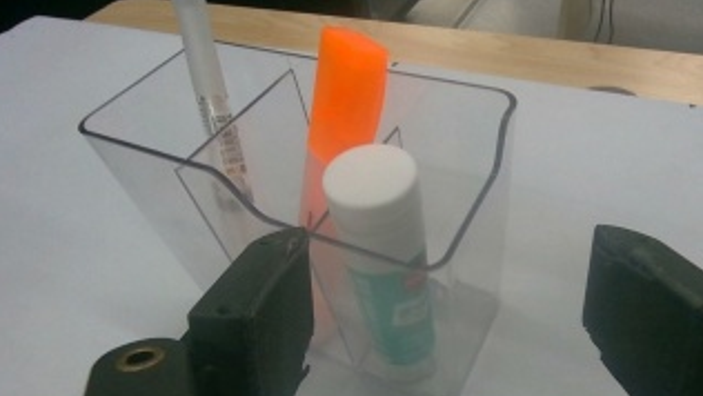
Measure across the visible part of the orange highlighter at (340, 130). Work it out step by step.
True size: about 2.1 cm
Opposite edges: (309, 126), (375, 135)
Size in the image = sqrt((375 - 309)^2 + (135 - 126)^2) = 67 px
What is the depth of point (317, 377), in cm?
20.2
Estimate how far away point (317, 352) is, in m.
0.207
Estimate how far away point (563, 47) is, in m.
0.393
